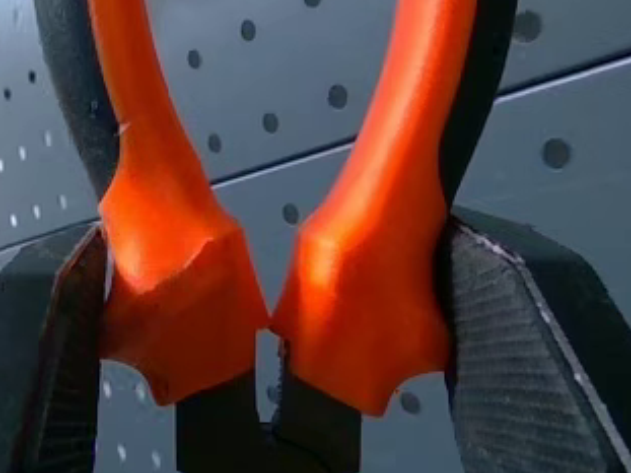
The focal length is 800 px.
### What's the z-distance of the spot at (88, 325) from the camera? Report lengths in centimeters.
The depth is 8.2 centimeters.

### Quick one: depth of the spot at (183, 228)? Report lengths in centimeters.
Roughly 8.3 centimeters from the viewpoint.

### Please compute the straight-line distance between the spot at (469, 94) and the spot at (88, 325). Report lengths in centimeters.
4.7 centimeters or so.

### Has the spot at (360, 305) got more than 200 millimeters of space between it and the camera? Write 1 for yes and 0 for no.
0

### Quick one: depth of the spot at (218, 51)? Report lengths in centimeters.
Somewhere near 22.3 centimeters.

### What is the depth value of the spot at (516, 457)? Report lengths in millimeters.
Roughly 78 millimeters from the viewpoint.

